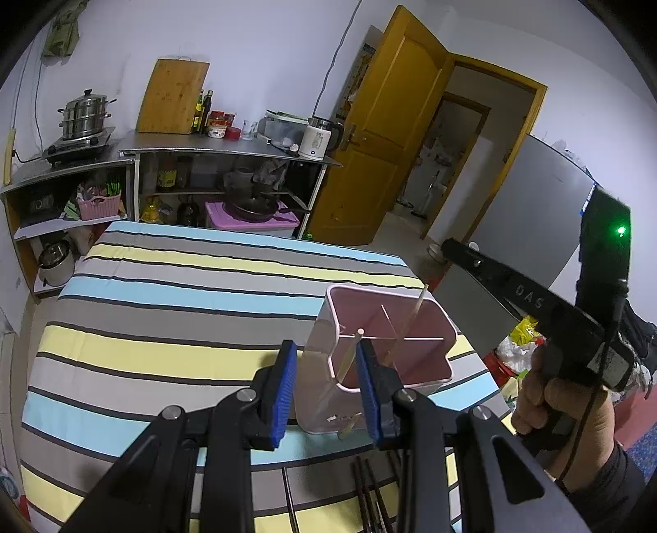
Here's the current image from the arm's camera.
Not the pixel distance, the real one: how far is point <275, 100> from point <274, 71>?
~20.5 centimetres.

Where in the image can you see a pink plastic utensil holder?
<442, 369>

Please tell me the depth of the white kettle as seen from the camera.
~117.9 centimetres.

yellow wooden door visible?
Yes.

